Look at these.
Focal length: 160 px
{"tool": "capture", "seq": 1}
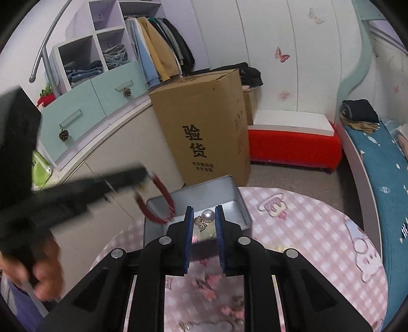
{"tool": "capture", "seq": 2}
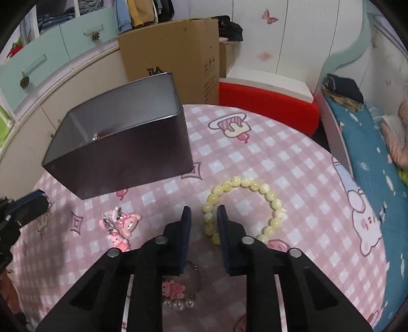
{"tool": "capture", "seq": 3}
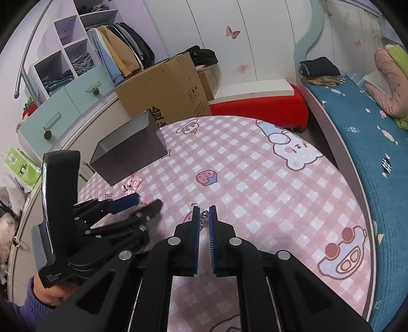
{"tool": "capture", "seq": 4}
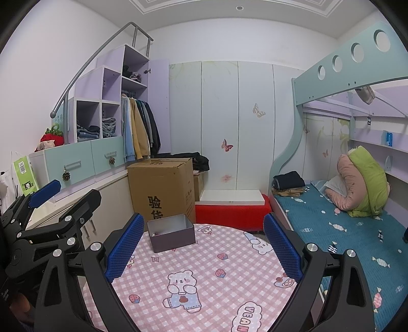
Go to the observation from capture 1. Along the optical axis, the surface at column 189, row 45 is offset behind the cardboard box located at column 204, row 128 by 20.3 cm.
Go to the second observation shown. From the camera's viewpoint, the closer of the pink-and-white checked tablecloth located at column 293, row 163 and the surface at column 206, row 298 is the surface at column 206, row 298.
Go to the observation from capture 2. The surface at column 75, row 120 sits 14.6 cm from the camera.
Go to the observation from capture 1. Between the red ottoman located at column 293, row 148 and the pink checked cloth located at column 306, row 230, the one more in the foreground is the pink checked cloth.
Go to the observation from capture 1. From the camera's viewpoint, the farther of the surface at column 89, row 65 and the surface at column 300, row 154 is the surface at column 300, row 154.
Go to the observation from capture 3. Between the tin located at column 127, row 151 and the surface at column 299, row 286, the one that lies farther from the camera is the tin located at column 127, row 151.
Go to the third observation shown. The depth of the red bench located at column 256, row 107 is 109.0 cm.
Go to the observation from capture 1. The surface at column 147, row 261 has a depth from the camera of 6.4 cm.
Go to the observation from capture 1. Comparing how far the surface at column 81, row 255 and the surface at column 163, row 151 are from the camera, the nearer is the surface at column 81, row 255.
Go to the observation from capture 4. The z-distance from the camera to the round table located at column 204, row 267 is 38.0 cm.
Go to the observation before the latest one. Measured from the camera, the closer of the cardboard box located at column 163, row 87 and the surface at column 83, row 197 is the surface at column 83, row 197.
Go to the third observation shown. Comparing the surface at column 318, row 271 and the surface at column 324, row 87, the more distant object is the surface at column 324, row 87.
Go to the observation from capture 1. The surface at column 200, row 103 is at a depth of 70.6 cm.
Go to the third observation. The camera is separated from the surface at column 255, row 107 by 109.7 cm.
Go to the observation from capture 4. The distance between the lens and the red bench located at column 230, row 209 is 146.2 cm.
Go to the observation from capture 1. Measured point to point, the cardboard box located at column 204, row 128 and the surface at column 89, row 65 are 80.1 cm apart.
